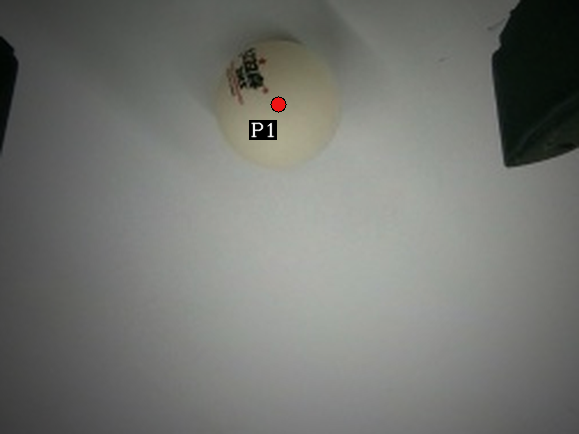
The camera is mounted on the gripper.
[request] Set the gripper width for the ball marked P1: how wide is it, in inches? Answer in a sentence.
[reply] The span of the ball marked P1 from edge to edge is 1.5 inches.
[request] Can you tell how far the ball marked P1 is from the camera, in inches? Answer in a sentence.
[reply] From the viewpoint of this photo, the ball marked P1 is 5.5 inches away.
